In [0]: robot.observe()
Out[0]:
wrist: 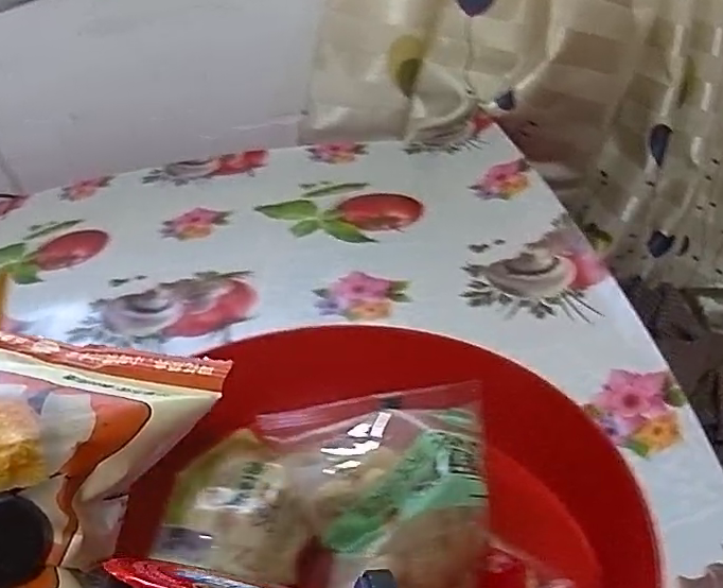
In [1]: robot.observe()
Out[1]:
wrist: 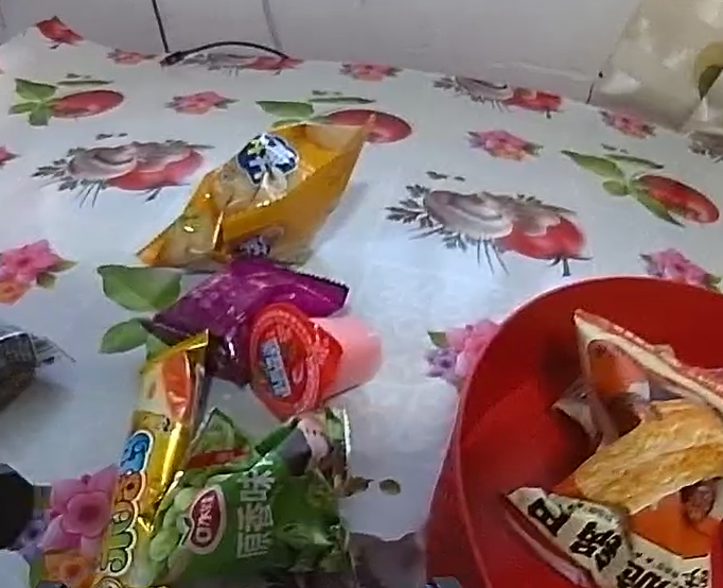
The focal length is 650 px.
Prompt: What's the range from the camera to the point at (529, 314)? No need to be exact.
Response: 23cm

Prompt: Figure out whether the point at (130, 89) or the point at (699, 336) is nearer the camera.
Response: The point at (699, 336)

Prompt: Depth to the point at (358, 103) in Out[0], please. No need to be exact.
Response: 62cm

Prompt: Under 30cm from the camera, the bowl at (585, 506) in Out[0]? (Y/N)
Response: Y

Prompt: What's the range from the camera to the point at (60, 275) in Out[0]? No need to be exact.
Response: 45cm

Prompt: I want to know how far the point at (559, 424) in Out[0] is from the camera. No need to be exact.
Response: 24cm

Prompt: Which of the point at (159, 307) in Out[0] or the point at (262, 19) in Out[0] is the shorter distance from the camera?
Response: The point at (159, 307) in Out[0]

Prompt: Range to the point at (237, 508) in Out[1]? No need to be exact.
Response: 17cm

